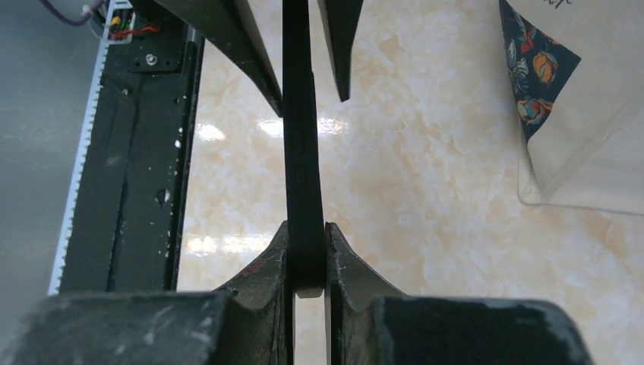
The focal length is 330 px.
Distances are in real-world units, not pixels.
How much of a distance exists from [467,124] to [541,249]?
155mm

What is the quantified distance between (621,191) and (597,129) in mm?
131

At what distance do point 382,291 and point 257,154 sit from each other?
0.33 metres

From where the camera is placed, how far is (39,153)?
1.304 ft

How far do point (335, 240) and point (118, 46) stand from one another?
463 mm

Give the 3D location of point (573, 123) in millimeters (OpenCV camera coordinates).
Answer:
(208, -51, 269)

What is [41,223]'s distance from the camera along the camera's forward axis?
0.37 metres

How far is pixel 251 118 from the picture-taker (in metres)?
0.40

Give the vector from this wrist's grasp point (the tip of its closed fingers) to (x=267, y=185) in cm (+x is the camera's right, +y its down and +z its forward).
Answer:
(-5.8, -1.9, 22.6)

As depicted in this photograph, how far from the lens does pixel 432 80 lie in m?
0.40

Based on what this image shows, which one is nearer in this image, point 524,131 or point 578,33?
point 578,33

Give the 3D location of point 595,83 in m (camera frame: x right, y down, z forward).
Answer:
(0.198, -0.073, 0.235)

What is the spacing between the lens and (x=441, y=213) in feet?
1.16

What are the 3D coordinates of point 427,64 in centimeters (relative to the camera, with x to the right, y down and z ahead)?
(12.9, -14.8, 40.2)

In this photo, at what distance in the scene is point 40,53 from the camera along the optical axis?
43.7 centimetres

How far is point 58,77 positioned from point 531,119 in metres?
0.57

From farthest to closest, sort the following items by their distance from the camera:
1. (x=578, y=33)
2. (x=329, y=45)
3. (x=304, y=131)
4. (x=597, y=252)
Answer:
1. (x=597, y=252)
2. (x=578, y=33)
3. (x=329, y=45)
4. (x=304, y=131)

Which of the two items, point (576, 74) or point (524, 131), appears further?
point (524, 131)

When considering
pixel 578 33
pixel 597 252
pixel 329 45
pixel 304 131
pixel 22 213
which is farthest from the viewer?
pixel 22 213

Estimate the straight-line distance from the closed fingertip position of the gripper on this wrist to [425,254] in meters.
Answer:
0.23

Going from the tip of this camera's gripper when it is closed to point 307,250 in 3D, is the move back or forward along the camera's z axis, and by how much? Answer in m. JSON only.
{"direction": "back", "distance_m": 0.037}

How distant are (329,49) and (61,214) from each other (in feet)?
1.27

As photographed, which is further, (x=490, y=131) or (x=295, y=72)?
(x=490, y=131)

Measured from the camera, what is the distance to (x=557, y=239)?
339mm

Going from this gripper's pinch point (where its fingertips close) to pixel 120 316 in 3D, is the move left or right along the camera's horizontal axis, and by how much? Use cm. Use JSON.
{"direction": "left", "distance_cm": 1.7}

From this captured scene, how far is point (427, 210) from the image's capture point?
35.6 centimetres

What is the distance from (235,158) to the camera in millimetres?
386
